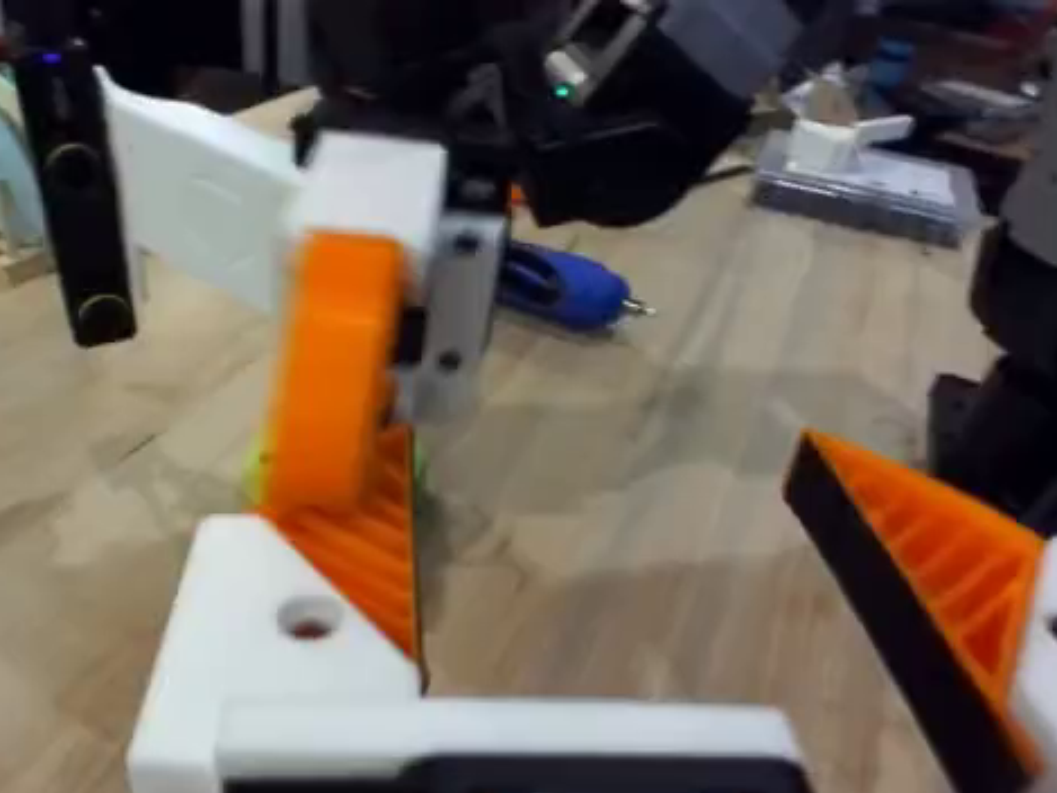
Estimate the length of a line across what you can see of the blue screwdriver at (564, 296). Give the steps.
Actual span ~ 4.8 cm
Edges: (556, 322), (580, 255)
Span in the image = sqrt((580 - 556)**2 + (322 - 255)**2) = 71 px
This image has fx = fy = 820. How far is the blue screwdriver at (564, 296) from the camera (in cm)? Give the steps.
Distance from the camera = focal length * actual span / span in the image = 820 * 4.8 / 71 = 55.4 cm
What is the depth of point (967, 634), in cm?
14.7
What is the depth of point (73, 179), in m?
0.31
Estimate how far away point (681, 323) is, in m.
0.59
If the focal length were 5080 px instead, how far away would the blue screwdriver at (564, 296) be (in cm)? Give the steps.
Distance from the camera = focal length * actual span / span in the image = 5080 * 4.8 / 71 = 343.4 cm
